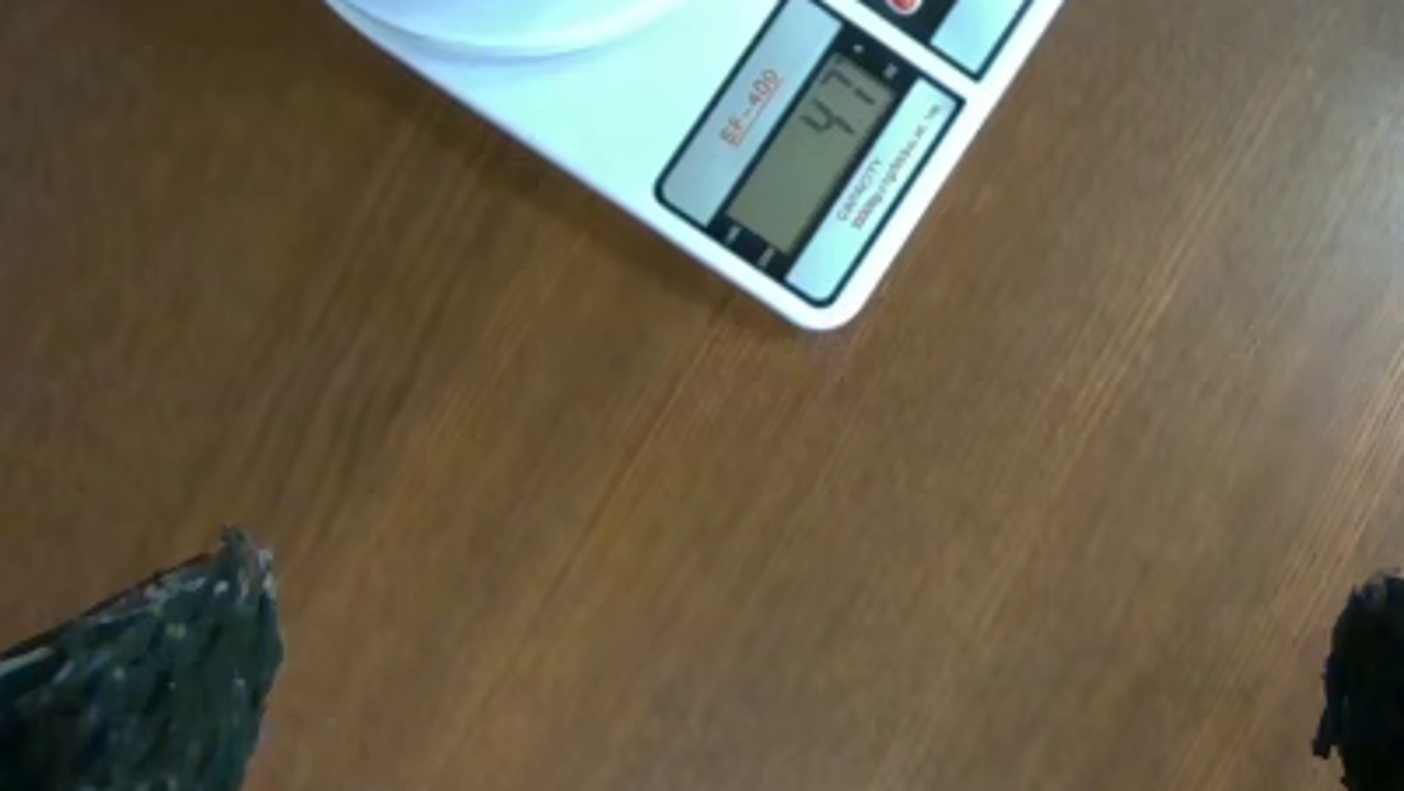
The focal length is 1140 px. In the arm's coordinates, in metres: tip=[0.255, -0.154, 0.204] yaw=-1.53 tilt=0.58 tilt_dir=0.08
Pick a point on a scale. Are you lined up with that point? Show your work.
Scale: pixel (905, 40)
Spot straight below the gripper: (839, 455)
Offset right in the image ≈ 0.018 m
Offset up in the image ≈ 0.110 m
Image right, in the arm's axes = (cos(yaw), sin(yaw)) = (cos(-1.53), sin(-1.53)) = (0.041, -0.999)
Image up, in the arm's axes = (-sin(yaw), cos(yaw)) = (0.999, 0.041)
Move = offset right · image right + offset up · image up = 0.018 · (0.041, -0.999) + 0.110 · (0.999, 0.041) = (0.111, -0.013) m
New position = tip + move = (0.255, -0.154) + (0.111, -0.013) = (0.366, -0.167) m
Length of the move = √(0.111² + (-0.013)²) = 0.112 m
Lined up (within 0.02 m)? 0.112 ≥ 0.02, so no
